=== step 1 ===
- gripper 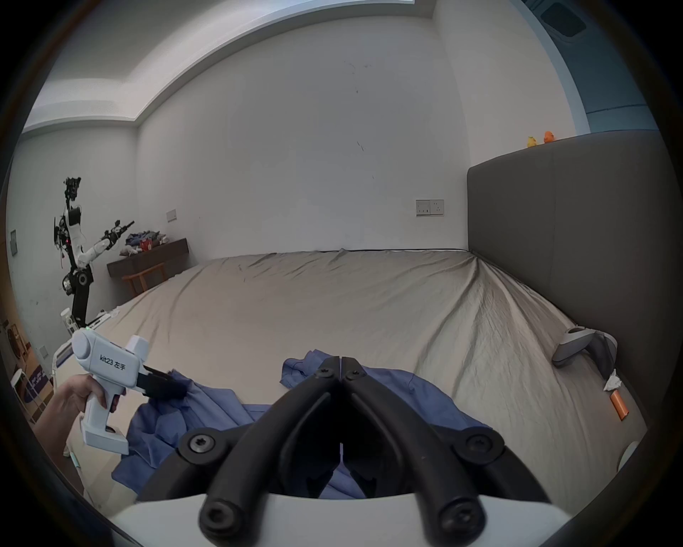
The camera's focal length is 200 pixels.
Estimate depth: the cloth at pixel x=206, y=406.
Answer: Roughly 0.235 m.
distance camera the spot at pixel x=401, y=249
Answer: Roughly 1.218 m.
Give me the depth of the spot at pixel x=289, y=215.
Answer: Roughly 1.277 m.
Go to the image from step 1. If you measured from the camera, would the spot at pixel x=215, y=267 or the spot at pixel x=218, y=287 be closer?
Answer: The spot at pixel x=218, y=287.
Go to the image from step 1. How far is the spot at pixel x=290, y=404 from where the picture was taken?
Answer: Roughly 0.064 m.
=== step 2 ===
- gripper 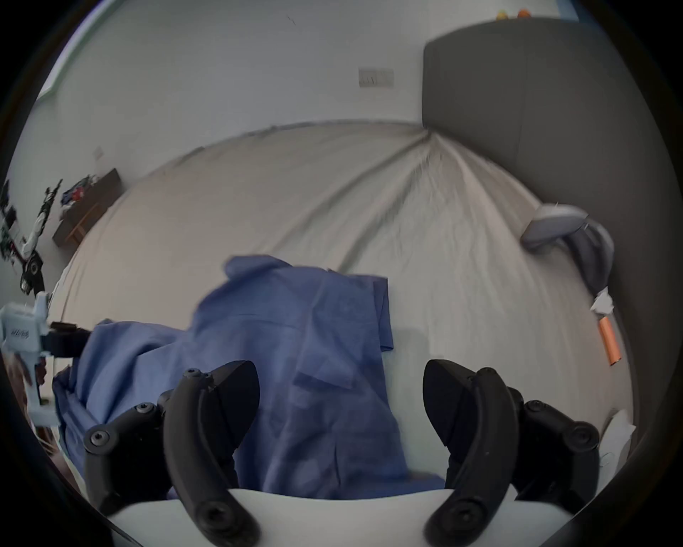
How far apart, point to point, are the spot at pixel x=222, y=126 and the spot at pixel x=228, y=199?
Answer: Roughly 0.970 m.
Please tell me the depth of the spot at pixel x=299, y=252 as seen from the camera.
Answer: Roughly 0.225 m.
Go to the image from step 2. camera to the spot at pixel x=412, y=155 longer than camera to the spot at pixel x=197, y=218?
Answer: Yes.
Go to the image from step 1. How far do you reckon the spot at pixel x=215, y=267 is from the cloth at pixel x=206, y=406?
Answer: Roughly 1.194 m.
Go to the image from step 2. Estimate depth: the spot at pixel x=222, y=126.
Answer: Roughly 0.826 m.
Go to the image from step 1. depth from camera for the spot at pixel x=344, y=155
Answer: Roughly 1.089 m.
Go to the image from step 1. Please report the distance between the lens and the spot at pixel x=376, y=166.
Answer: Roughly 1.082 m.
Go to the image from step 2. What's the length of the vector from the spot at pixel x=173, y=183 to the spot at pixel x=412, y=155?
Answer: Roughly 0.803 m.
